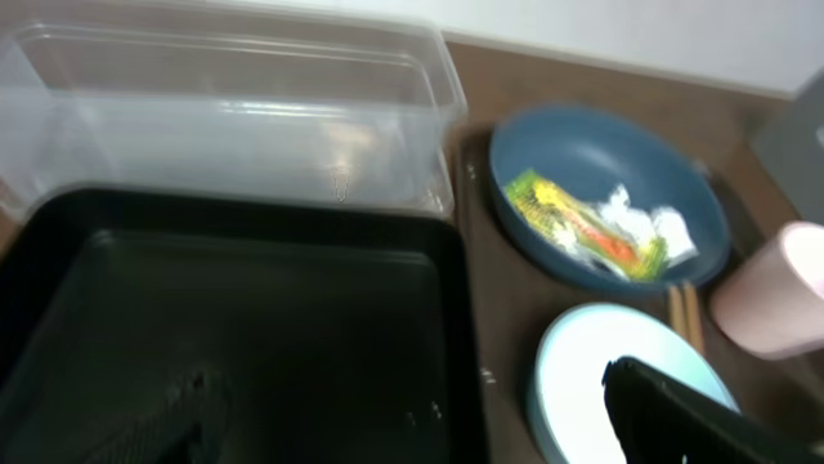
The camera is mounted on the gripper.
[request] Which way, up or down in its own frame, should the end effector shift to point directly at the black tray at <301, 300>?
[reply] Down.
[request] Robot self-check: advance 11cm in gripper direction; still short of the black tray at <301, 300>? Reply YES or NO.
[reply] YES.
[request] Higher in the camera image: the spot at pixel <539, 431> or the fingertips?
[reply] The fingertips.
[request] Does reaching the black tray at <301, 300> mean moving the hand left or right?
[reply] left
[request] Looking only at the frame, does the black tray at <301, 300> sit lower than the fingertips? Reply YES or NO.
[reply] NO.
